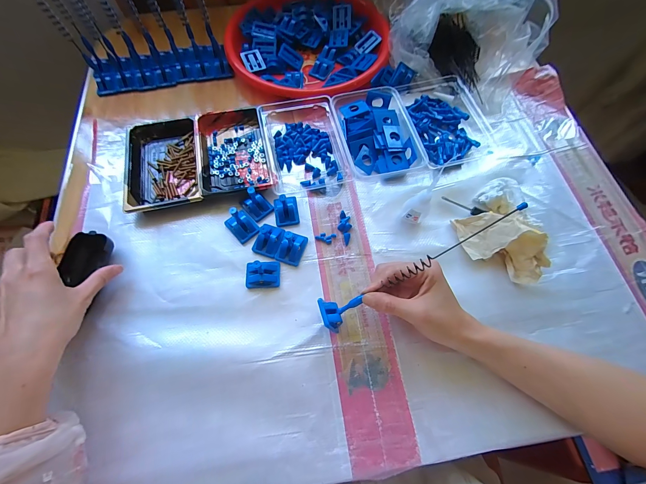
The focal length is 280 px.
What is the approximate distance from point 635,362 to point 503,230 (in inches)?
8.41

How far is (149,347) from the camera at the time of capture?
33.6 centimetres

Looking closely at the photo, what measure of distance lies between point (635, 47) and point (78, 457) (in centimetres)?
172.3

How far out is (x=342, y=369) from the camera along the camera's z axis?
1.083 ft

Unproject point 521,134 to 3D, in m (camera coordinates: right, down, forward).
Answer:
(0.338, -0.184, 0.477)

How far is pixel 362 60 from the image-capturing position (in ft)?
1.718

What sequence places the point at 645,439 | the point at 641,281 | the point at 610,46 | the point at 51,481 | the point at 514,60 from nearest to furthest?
the point at 51,481 → the point at 645,439 → the point at 641,281 → the point at 514,60 → the point at 610,46

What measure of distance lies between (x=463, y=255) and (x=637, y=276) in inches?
9.52

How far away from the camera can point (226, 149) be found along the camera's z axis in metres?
0.455

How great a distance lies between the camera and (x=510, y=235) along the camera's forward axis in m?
0.353

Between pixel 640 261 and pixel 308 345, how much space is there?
47.2 cm

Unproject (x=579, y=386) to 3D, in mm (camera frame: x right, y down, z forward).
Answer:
(259, 146, 283)

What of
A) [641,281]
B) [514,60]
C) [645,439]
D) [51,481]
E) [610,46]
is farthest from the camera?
[610,46]

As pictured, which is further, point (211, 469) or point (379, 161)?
point (379, 161)

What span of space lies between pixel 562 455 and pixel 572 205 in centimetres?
52.6

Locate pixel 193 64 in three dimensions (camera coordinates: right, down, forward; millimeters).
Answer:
(-242, -331, 522)

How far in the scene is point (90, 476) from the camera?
0.921ft

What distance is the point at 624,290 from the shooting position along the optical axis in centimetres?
37.1

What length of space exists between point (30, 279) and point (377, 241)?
389 millimetres

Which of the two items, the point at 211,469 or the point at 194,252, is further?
the point at 194,252

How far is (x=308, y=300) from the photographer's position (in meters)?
0.364

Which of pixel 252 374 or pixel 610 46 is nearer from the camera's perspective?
pixel 252 374

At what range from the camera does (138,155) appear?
455 millimetres
